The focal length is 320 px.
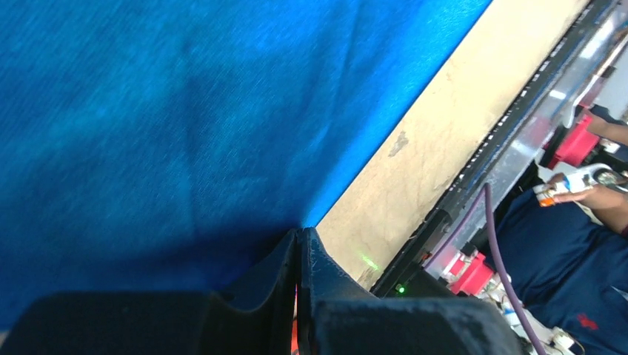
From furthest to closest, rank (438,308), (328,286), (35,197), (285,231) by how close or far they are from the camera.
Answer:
(285,231) > (328,286) > (35,197) > (438,308)

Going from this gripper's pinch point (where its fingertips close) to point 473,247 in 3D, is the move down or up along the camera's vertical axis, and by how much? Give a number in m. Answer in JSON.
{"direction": "down", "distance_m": 0.137}

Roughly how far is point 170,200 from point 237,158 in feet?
0.072

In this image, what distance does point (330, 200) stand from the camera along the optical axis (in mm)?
155

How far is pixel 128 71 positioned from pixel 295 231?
3.74 inches

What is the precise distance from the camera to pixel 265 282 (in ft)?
0.280

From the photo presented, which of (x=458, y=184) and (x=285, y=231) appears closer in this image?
(x=285, y=231)

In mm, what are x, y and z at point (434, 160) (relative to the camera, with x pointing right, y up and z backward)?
(90, 16, -247)

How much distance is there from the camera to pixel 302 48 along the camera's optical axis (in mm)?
91

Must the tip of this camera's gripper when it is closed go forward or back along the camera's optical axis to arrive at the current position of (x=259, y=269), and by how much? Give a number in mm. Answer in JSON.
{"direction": "back", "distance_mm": 52}

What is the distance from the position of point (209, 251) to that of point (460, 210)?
391 millimetres

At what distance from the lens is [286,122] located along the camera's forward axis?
0.103 m

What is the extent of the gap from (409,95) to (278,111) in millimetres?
81

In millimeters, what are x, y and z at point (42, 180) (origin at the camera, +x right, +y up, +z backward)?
(-55, 0, -62)

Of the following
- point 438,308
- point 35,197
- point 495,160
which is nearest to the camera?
point 438,308

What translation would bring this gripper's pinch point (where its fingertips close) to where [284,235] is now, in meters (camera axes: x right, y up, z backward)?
(-0.007, 0.001, 0.012)

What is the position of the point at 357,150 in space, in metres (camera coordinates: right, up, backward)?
(0.018, 0.014, -0.146)

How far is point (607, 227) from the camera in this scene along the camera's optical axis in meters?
1.003

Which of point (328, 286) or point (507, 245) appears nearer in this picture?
point (328, 286)

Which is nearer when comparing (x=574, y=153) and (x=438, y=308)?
(x=438, y=308)

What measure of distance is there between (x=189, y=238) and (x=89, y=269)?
27mm

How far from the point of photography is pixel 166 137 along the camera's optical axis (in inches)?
2.99

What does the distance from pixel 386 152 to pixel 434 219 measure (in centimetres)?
21.2

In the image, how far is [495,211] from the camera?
3.367 feet

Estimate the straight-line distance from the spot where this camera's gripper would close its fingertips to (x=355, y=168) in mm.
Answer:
41

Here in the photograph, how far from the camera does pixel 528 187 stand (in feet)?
3.506

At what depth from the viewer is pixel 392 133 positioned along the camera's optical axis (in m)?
0.167
